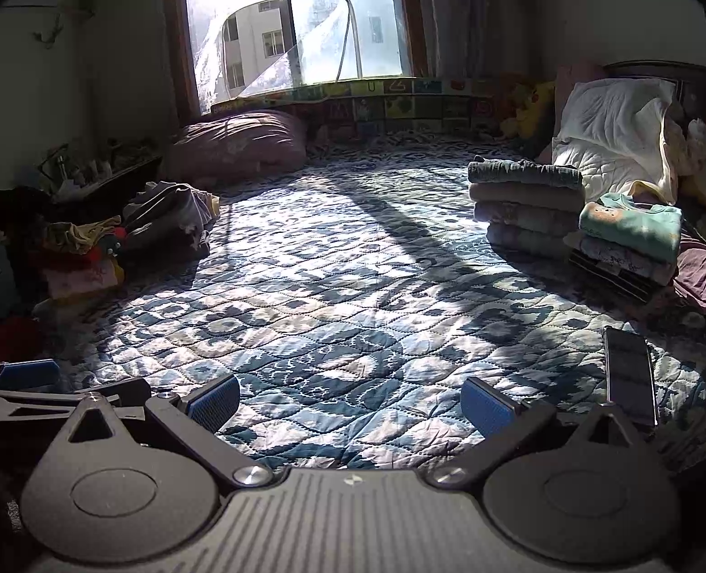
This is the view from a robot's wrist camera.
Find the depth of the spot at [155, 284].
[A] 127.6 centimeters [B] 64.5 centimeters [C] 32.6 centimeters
[B]
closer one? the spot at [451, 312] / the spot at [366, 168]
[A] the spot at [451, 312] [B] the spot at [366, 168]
[A]
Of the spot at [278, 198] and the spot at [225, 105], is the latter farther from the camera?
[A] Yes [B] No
[A]
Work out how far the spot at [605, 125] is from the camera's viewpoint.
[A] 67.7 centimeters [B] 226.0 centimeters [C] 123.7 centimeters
[A]
